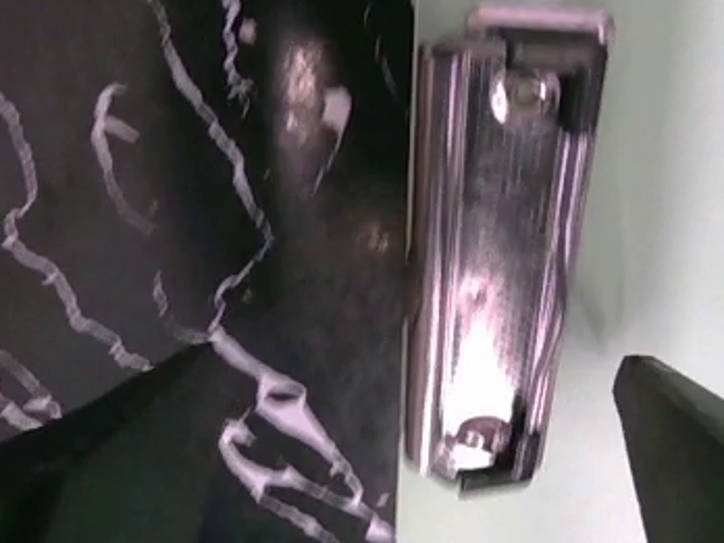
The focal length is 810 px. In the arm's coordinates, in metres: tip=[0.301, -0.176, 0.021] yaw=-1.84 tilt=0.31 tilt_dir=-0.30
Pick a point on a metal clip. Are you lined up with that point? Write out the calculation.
Metal clip: pixel (506, 88)
Going straight down, the gripper lands at: (423, 353)
Error right in the picture ≈ 0.012 m
Error up in the picture ≈ 0.053 m
Picture right, in the arm's axes = (cos(yaw), sin(yaw)) = (cos(-1.84), sin(-1.84)) = (-0.266, -0.964)
Picture up, in the arm's axes = (-sin(yaw), cos(yaw)) = (0.964, -0.266)
Move = error right * picture right + error up * picture up = 0.012 * (-0.266, -0.964) + 0.053 * (0.964, -0.266) = (0.048, -0.026) m
New position = tip + move = (0.301, -0.176) + (0.048, -0.026) = (0.349, -0.202) m
Length of the move = sqrt(0.048^2 + (-0.026)^2) = 0.055 m
Lined up (within 0.02 m)? 0.055 >= 0.02, so no
